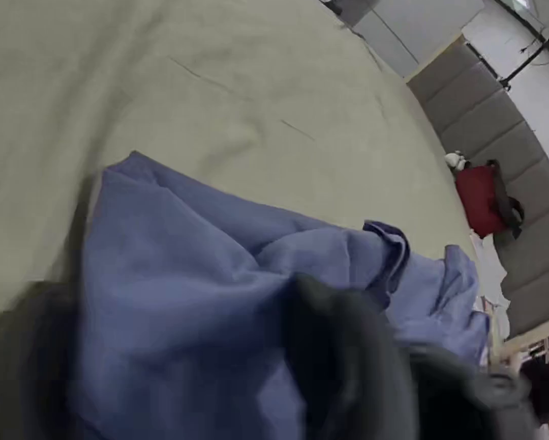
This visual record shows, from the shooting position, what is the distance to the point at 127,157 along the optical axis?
11.7 centimetres

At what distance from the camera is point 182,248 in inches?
4.23

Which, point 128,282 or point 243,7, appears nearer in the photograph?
point 128,282

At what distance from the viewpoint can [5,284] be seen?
68 mm

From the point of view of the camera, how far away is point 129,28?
145 mm

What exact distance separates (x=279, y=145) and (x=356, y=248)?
0.093 meters

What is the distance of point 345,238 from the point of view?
0.170 meters

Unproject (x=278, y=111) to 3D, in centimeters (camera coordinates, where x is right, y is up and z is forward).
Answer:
(0.5, 8.9, 23.0)

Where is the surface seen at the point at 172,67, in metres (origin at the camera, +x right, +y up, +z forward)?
(-0.064, 0.098, 0.161)

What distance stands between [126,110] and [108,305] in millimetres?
97

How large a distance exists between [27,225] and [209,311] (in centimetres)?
7.4

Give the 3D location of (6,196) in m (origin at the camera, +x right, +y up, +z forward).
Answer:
(-0.096, 0.003, 0.074)

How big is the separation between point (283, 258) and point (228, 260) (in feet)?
0.103

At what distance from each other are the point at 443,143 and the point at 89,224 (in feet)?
4.003

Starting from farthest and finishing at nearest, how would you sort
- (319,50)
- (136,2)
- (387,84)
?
1. (387,84)
2. (319,50)
3. (136,2)

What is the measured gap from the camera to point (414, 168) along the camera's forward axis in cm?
50.1

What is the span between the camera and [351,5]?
2788mm

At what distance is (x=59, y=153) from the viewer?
3.71 inches

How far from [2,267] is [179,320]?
0.065 metres

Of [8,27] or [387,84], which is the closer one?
[8,27]

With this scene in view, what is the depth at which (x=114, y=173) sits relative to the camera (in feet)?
0.341

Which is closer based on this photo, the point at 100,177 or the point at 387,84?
the point at 100,177

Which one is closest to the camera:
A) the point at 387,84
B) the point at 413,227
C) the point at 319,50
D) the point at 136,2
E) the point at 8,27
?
the point at 8,27
